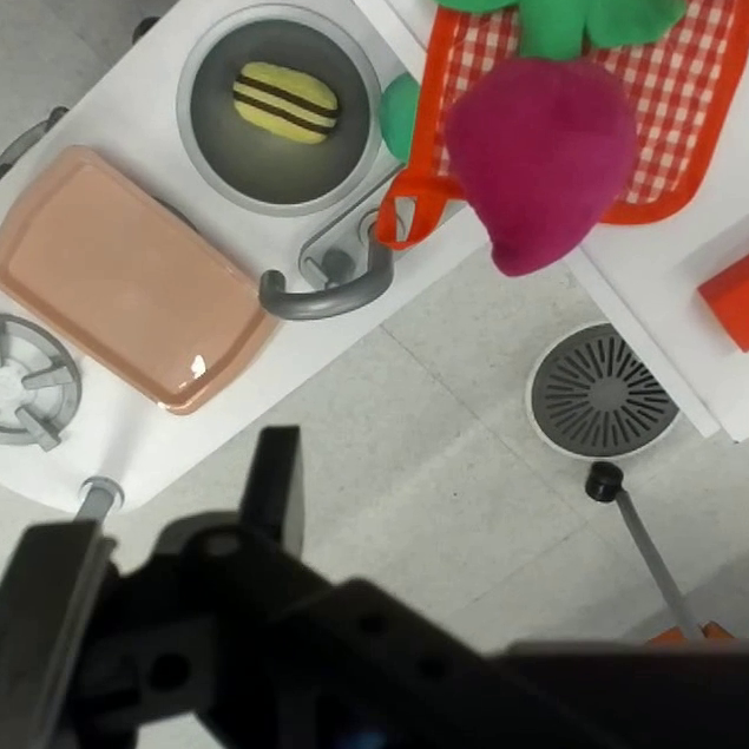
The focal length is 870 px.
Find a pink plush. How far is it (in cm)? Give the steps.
Location: (541, 130)
Endpoints: (506, 61), (586, 235)
Size in the image = √((586 - 506)² + (235 - 61)²) = 192 px
Actual size ≈ 6.1 cm
Depth = focal length · actual size / size in the image = 870 · 6.1 / 192 = 27.6 cm
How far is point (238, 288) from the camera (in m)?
0.720
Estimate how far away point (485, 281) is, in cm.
120.7
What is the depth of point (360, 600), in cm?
9.5
